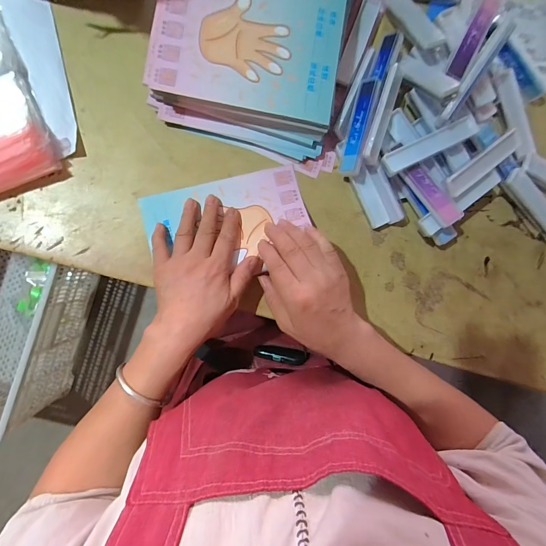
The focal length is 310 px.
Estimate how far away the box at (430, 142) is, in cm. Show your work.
Endpoints: (384, 167), (476, 122)
Real size: about 12.8 cm
Apparent size = sqrt((476 - 384)^2 + (167 - 122)^2) = 102 px
Depth = focal length * real size / apparent size = 310 * 12.8 / 102 = 38.9 cm
